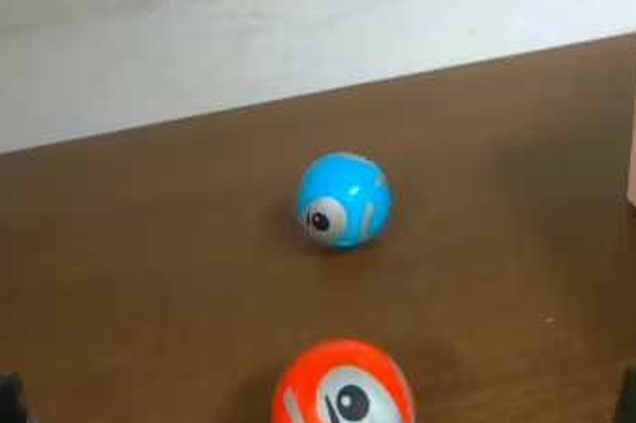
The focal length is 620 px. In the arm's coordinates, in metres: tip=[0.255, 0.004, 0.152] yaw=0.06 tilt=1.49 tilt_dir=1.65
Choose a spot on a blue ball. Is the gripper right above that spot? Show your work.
Blue ball: pixel (342, 189)
Going straight down, the gripper lands: below the image
Offset right in the image: about -0.014 m
Offset up in the image: about 0.248 m
Image right, in the arm's axes = (cos(yaw), sin(yaw)) = (cos(0.06), sin(0.06)) = (0.998, 0.060)
Image up, in the arm's axes = (-sin(yaw), cos(yaw)) = (-0.060, 0.998)
Move = offset right * image right + offset up * image up = -0.014 * (0.998, 0.060) + 0.248 * (-0.060, 0.998) = (-0.029, 0.247) m
New position = tip + move = (0.255, 0.004) + (-0.029, 0.247) = (0.226, 0.251) m
Distance to move = sqrt((-0.029)^2 + 0.247^2) = 0.249 m
Lined up (within 0.02 m)? 0.249 >= 0.02, so no
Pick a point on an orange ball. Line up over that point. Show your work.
Orange ball: pixel (342, 418)
Going straight down, the gripper lands: below the image
Offset right in the image: about -0.015 m
Offset up in the image: about 0.084 m
Image right, in the arm's axes = (cos(yaw), sin(yaw)) = (cos(0.06), sin(0.06)) = (0.998, 0.060)
Image up, in the arm's axes = (-sin(yaw), cos(yaw)) = (-0.060, 0.998)
Move = offset right * image right + offset up * image up = -0.015 * (0.998, 0.060) + 0.084 * (-0.060, 0.998) = (-0.020, 0.083) m
New position = tip + move = (0.255, 0.004) + (-0.020, 0.083) = (0.235, 0.087) m
Distance to move = sqrt((-0.020)^2 + 0.083^2) = 0.085 m
Lined up already (within 0.02 m)? 0.085 >= 0.02, so no
